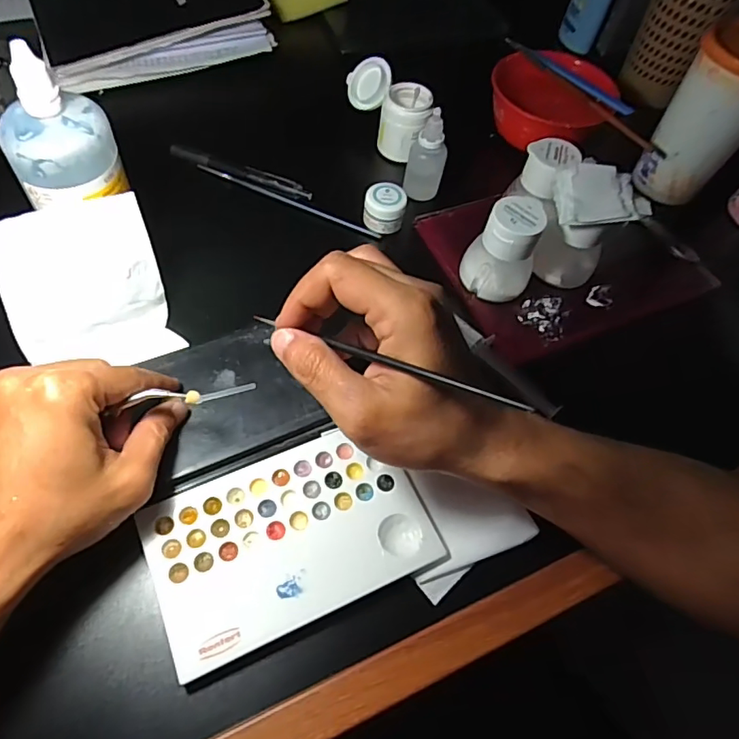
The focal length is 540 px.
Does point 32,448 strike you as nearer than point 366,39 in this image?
Yes

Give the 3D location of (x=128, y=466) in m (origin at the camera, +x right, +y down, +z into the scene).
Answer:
(-0.121, 0.049, 0.265)

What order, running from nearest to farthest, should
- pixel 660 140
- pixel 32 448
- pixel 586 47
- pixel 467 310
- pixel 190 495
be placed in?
1. pixel 32 448
2. pixel 190 495
3. pixel 467 310
4. pixel 660 140
5. pixel 586 47

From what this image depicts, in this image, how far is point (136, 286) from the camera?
0.35 meters

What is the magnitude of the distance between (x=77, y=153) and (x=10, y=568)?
217 millimetres

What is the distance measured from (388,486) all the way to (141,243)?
21.8 centimetres

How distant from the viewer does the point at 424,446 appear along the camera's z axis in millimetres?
256

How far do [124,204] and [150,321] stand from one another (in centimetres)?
8.0

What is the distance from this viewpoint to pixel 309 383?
0.26 m

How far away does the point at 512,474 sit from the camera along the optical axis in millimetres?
267

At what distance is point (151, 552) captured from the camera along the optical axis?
0.29 meters

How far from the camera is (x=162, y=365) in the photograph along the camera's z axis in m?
0.34

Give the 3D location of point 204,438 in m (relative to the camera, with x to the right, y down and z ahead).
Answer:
(-0.099, 0.042, 0.320)

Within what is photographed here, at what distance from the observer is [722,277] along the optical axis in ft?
1.50

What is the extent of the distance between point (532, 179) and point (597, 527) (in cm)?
25.5

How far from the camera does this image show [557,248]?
0.42 metres

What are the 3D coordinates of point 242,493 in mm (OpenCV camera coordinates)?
(-74, 72, 310)

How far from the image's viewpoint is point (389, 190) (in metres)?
0.43

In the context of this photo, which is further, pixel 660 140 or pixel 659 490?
pixel 660 140

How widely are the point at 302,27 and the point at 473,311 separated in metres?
0.40

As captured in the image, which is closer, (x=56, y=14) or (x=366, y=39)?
(x=56, y=14)

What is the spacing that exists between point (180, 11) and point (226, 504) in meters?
0.48

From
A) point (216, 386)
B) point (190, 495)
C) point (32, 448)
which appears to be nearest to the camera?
point (32, 448)
